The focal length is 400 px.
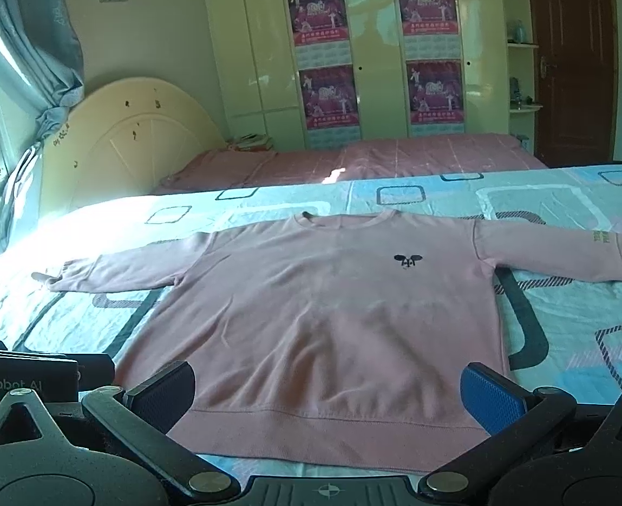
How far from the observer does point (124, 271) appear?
2.426ft

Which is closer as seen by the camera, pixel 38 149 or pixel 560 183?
pixel 560 183

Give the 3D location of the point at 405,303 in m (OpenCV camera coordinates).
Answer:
(0.125, 0.067, 0.524)

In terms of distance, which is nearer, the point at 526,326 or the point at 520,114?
the point at 526,326

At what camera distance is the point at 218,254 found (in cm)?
73.5

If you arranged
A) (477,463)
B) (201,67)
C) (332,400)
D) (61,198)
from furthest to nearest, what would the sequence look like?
(201,67)
(61,198)
(332,400)
(477,463)

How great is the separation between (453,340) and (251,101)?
2793 millimetres

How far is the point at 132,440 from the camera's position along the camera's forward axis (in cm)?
6.7

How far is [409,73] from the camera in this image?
256.4 centimetres

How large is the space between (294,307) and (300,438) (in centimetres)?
22.4

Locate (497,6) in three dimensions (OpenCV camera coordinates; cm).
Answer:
(125.8, -171.3, 219.2)

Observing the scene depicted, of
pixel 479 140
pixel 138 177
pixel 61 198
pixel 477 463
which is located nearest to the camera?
pixel 477 463

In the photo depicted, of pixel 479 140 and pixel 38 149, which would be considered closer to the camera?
pixel 38 149

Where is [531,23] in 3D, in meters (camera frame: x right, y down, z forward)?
(1.743, -1.874, 2.521)

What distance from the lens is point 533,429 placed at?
0.068 metres

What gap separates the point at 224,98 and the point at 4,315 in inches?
102.26

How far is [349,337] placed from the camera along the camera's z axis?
479mm

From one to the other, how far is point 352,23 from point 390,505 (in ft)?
9.559

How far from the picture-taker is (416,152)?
196.3cm

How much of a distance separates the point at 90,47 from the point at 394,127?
6.755 ft

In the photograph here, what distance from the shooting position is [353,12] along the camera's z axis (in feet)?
7.930

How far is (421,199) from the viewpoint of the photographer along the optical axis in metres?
0.832

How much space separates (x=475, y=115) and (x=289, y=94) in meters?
1.345
